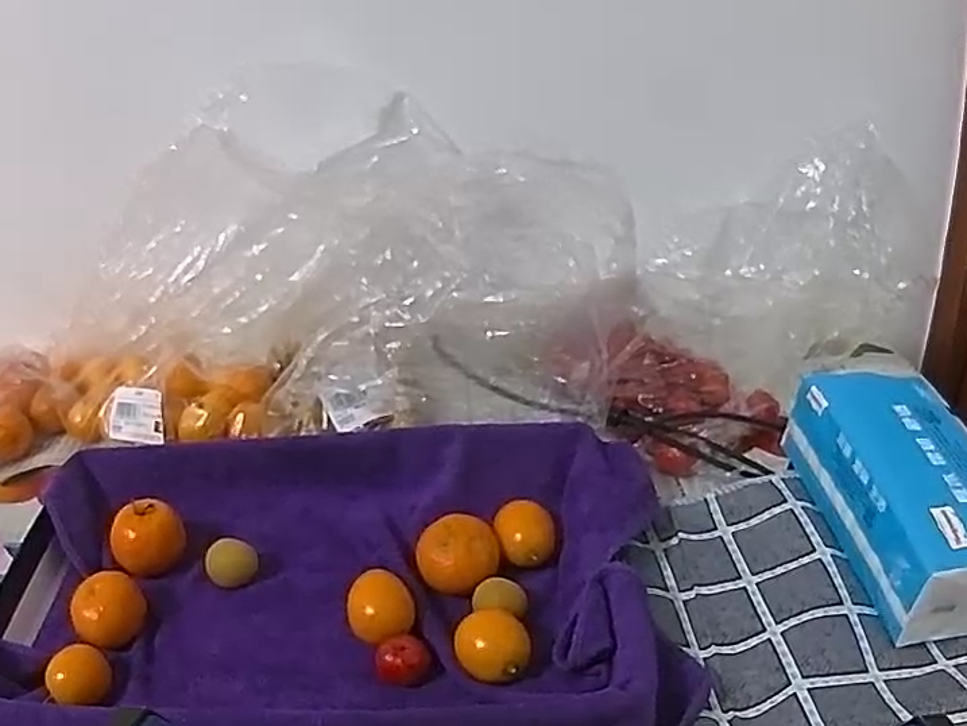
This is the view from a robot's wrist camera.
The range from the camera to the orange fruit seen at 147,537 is 41.5 centimeters.
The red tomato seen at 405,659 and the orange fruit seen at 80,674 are 15.8 centimeters apart.
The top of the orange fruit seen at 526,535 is 3.0 centimeters above the table.
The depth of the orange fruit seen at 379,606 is 38.1 centimeters.
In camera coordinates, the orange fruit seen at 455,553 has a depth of 40.5 centimeters.
